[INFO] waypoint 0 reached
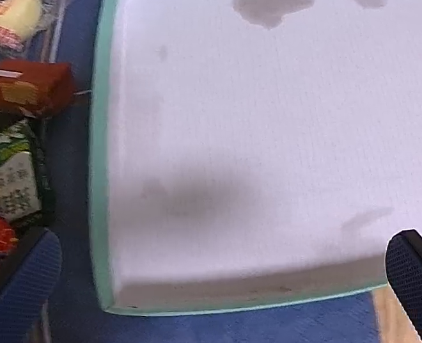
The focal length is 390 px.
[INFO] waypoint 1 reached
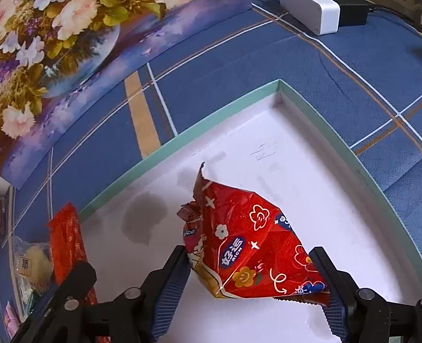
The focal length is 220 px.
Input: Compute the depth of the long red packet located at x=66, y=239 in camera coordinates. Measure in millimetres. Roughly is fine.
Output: 134
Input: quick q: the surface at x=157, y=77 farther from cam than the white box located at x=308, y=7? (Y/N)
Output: Y
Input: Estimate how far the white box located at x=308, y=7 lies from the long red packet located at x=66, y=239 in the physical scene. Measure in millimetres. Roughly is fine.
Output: 345
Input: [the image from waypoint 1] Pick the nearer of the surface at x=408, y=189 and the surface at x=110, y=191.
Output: surface at x=408, y=189
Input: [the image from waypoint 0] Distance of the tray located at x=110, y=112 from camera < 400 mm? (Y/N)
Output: Y
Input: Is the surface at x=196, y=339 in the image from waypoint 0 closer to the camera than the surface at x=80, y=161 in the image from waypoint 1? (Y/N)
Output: Y
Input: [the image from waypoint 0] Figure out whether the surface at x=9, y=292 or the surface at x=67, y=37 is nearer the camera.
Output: surface at x=9, y=292
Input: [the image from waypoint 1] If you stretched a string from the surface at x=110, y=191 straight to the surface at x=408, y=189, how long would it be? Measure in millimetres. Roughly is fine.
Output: 266
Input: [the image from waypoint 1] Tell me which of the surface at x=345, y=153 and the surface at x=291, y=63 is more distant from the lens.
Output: surface at x=291, y=63
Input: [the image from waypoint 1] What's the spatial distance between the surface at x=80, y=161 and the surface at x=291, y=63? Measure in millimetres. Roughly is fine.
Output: 302
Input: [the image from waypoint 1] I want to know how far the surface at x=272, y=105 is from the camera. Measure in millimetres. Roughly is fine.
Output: 196
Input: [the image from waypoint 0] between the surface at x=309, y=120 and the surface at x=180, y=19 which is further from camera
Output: surface at x=180, y=19
